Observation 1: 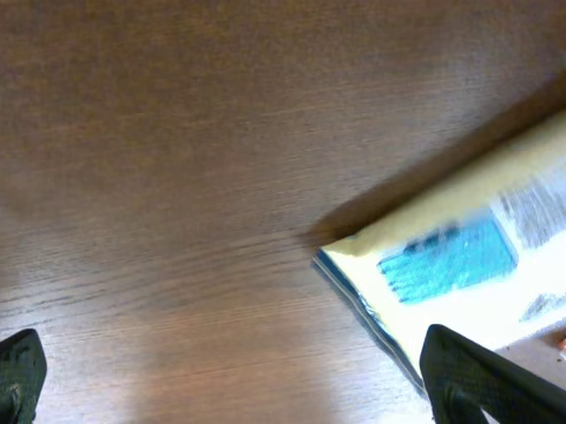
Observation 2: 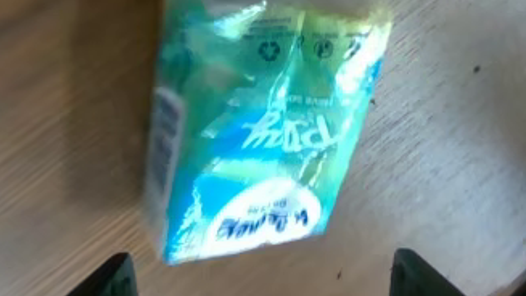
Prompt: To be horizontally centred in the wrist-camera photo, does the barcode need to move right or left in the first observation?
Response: Left.

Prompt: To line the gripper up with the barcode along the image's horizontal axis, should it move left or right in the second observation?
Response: Left.

